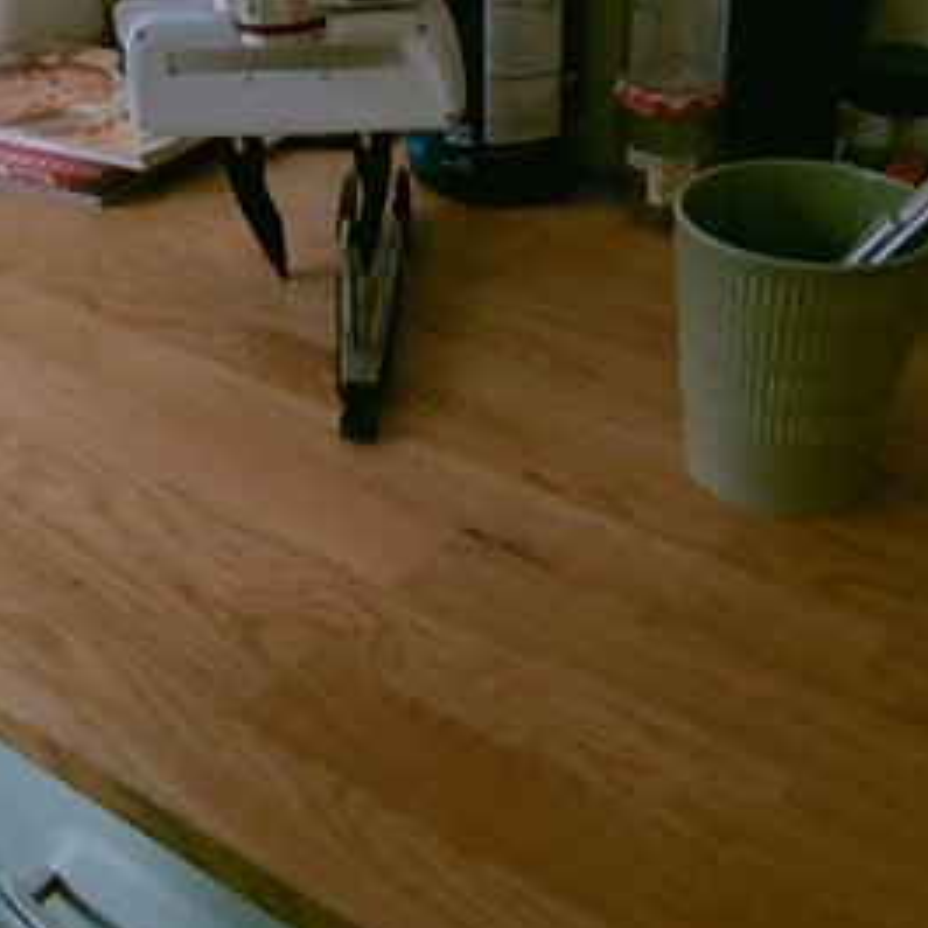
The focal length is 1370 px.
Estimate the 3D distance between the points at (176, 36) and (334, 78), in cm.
9.3
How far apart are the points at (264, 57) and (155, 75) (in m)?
0.067
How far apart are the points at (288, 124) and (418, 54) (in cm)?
9.1
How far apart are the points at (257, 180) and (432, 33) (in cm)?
15.0
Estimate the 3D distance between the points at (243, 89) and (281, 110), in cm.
2.5
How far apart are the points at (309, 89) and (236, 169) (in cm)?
7.5
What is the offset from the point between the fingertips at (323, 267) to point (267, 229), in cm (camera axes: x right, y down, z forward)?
-3.2, -2.2, -2.3
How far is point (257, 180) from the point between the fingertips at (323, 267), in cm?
7.3
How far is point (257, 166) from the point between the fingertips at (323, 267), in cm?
8.0
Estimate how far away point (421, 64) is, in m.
0.783
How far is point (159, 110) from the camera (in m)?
0.815
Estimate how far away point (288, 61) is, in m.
0.794
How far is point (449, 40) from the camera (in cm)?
78.1
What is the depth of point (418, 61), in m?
0.782
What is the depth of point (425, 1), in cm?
77.2
